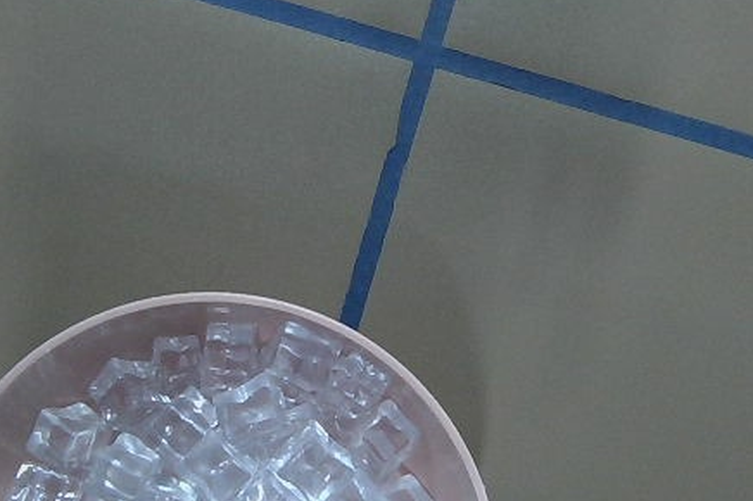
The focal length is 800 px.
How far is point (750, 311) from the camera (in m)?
0.370
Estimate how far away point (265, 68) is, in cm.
36.7
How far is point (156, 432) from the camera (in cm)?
32.7
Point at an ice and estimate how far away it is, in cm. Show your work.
Pixel: (66, 432)
Endpoints: (51, 464), (82, 403)
Span in the image = √((82 - 51)² + (464 - 403)²) = 68 px
Real span ≈ 2.7 cm
Depth = focal length × real span / span in the image = 800 × 2.7 / 68 = 31.8 cm
